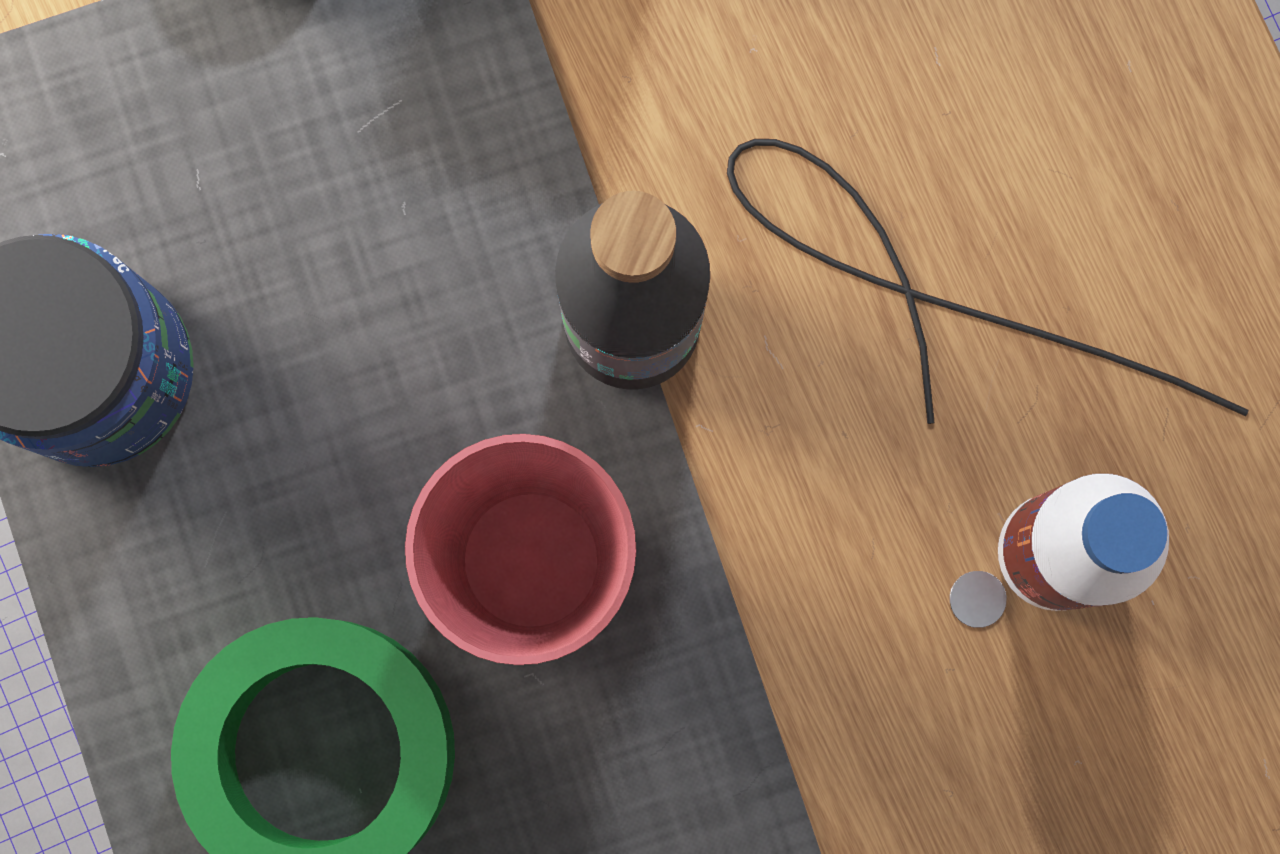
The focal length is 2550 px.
Query: How much is the distance from the jar at pixel [86, 353] to the cup at pixel [520, 549]? Use a full sentence.
Result: A straight line from the jar at pixel [86, 353] to the cup at pixel [520, 549] would be 21.3 centimetres long.
Query: How much distance lies between point [234, 422] and the bottle at pixel [1084, 544], point to point? Use a full sentence.
Result: In the real scene, point [234, 422] and the bottle at pixel [1084, 544] are separated by 38.0 centimetres, point to point.
Query: Depth reading at the bottle at pixel [1084, 544]? Use a full sentence.
Result: Along the camera's viewing axis, the bottle at pixel [1084, 544] is 96.9 centimetres out.
